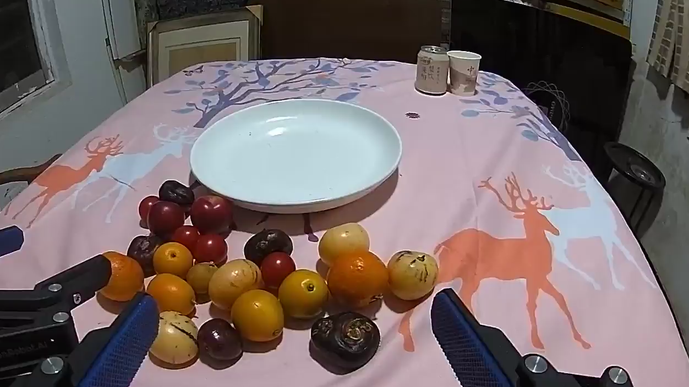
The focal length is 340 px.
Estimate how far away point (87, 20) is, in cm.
121.1
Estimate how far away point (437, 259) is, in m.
0.28
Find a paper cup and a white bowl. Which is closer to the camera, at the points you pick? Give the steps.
Paper cup: at (464, 62), depth ~ 56.5 cm
White bowl: at (290, 154), depth ~ 43.9 cm
Comparison: 43.9 < 56.5
Answer: white bowl
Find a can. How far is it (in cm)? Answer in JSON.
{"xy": [431, 80], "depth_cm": 59.8}
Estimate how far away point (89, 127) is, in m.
1.40
